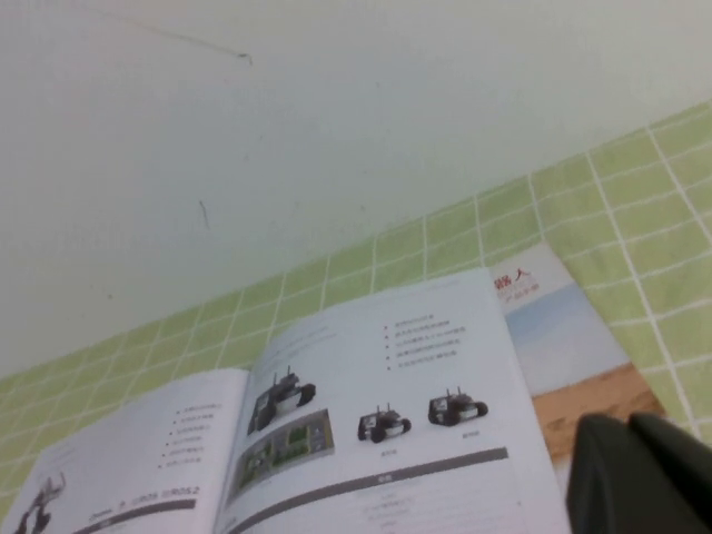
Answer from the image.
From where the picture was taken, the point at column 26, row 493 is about 50.3 centimeters away.
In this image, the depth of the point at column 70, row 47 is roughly 53.4 centimeters.
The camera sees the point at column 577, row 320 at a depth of 42.2 centimeters.
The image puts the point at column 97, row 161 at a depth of 59.2 centimeters.
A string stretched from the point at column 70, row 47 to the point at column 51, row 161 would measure 10.6 centimeters.
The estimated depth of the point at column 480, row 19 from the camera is 52.9 centimeters.
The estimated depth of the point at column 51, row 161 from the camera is 59.1 centimeters.
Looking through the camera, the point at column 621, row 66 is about 55.6 centimeters away.
